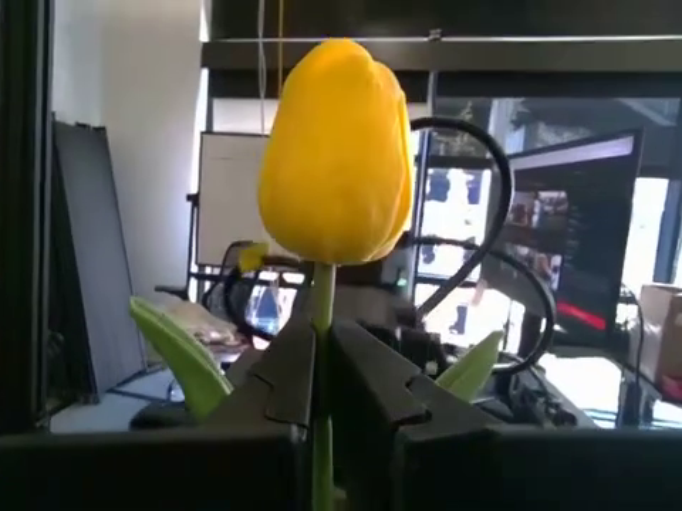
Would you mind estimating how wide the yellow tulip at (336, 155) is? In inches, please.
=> Around 1.2 inches across.
